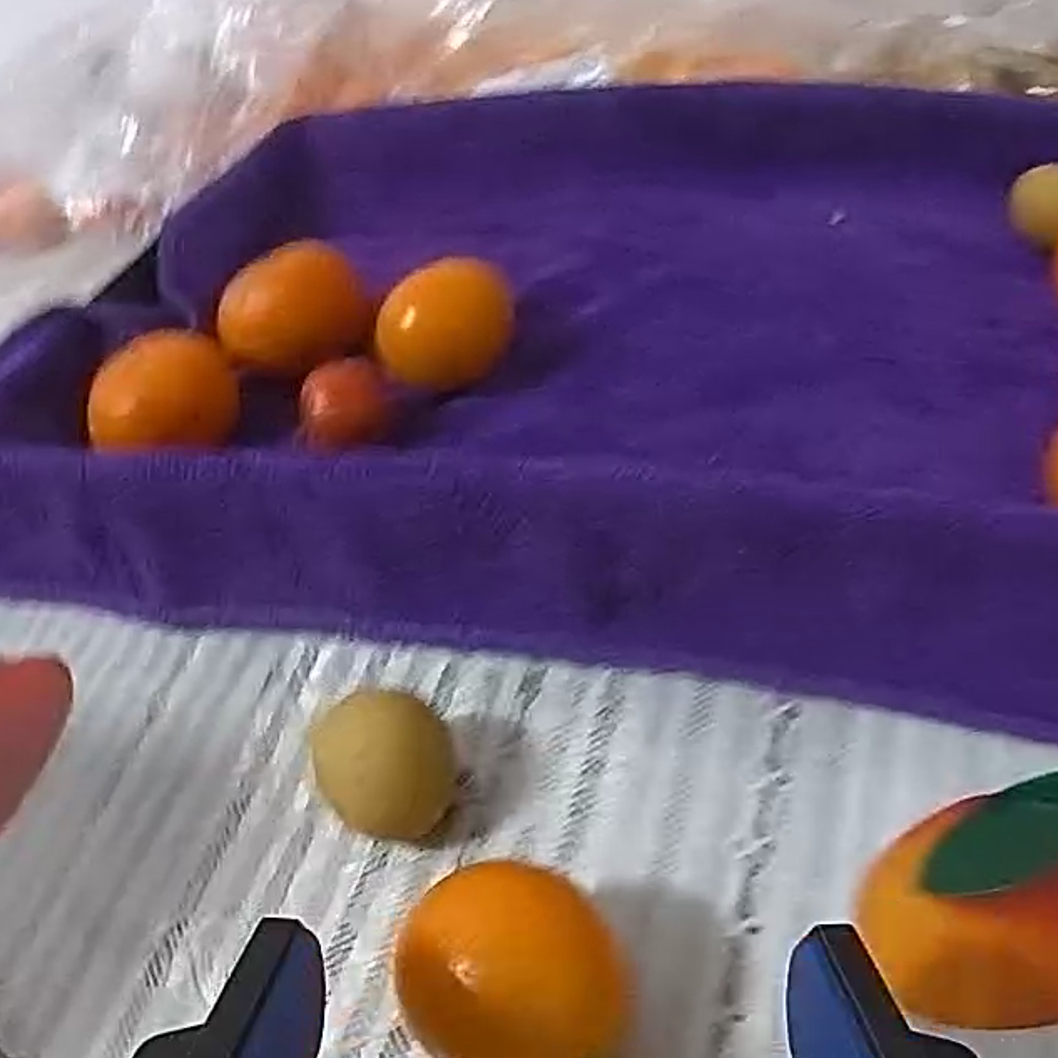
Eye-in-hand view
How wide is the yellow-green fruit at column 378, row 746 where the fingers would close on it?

2.4 cm

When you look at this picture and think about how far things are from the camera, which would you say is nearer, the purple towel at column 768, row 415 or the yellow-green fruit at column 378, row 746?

the yellow-green fruit

